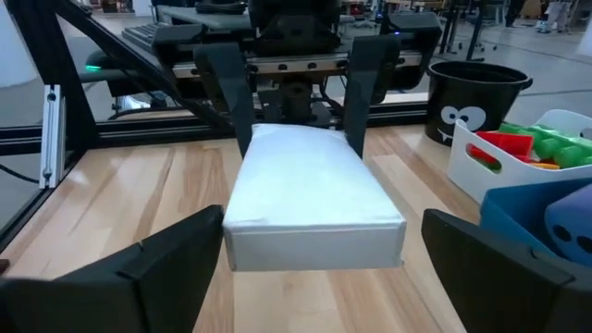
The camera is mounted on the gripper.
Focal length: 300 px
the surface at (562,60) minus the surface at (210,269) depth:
4267 millimetres
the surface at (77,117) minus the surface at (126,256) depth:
395 millimetres
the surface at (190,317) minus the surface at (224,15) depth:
-824 millimetres
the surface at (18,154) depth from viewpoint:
468 millimetres
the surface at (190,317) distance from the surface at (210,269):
15 millimetres
